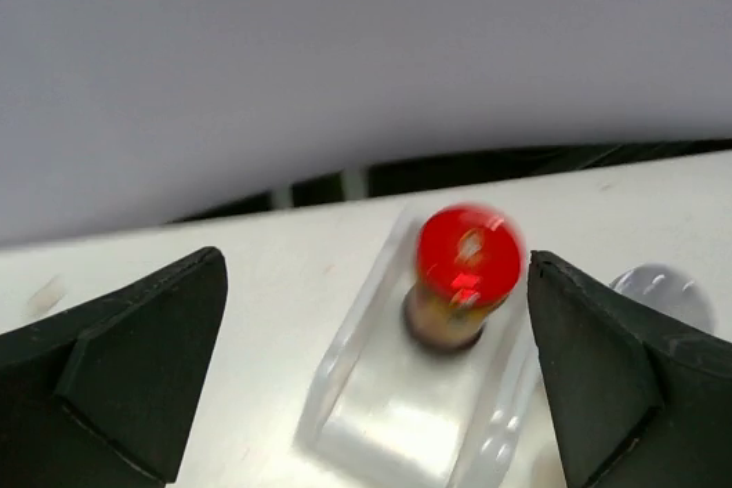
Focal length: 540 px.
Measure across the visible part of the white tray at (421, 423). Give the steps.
Physical size ≈ 12.8 cm
Edges: (344, 322), (522, 418)
Size in the image = √((522 - 344)² + (418 - 322)²) = 202 px
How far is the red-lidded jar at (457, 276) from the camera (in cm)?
32.3
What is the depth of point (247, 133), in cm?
44.9
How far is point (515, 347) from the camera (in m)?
0.360
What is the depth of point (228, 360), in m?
0.422
